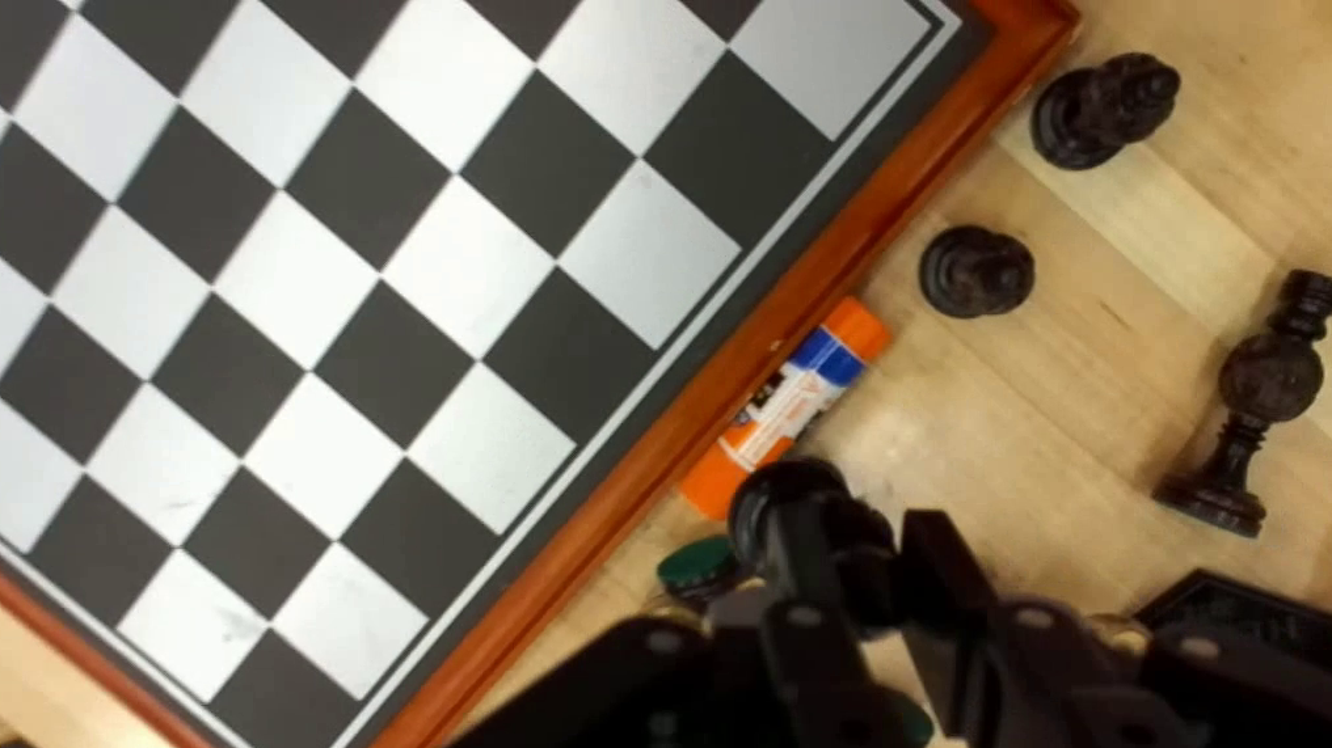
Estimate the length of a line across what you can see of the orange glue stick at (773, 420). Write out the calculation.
Real size ≈ 7.9 cm
Endpoints: (695, 505), (872, 315)
Size in pixels = √((872 − 695)² + (505 − 315)²) = 260 px
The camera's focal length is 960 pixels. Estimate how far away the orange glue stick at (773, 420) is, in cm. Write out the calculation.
Distance = focal length × real size ÷ size in pixels = 960 × 7.9 ÷ 260 = 29.2 cm
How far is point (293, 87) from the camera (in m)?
0.289
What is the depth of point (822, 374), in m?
0.291
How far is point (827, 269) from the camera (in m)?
0.287
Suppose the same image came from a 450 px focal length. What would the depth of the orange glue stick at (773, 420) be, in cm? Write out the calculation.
Distance = focal length × real size ÷ size in pixels = 450 × 7.9 ÷ 260 = 13.7 cm
